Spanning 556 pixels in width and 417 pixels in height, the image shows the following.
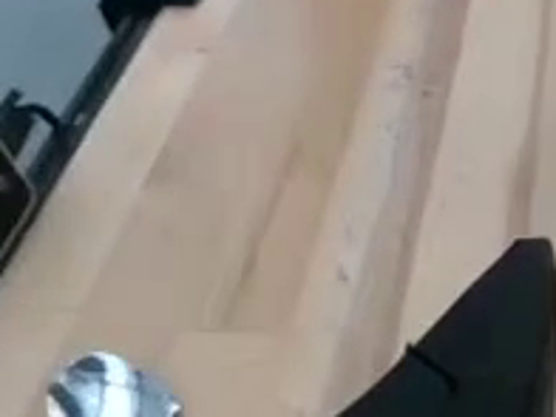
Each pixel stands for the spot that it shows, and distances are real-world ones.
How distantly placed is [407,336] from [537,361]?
12.17 inches

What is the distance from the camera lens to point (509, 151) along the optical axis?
1.417ft

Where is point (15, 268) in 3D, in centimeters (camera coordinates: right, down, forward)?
(-11.3, 2.5, 45.4)

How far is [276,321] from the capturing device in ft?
1.307

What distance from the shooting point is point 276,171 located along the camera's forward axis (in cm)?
45.8

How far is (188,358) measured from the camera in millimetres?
398

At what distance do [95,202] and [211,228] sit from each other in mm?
63

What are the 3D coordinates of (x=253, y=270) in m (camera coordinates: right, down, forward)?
(-0.008, 0.027, 0.421)

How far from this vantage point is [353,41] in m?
0.515

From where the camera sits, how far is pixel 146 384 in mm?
374

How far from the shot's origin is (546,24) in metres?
0.489

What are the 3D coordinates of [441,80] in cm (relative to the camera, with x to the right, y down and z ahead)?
(8.6, -6.7, 47.7)

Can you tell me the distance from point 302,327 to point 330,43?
18.8 centimetres

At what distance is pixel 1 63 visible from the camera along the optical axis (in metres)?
2.015

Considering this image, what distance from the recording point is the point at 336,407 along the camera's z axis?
0.365m
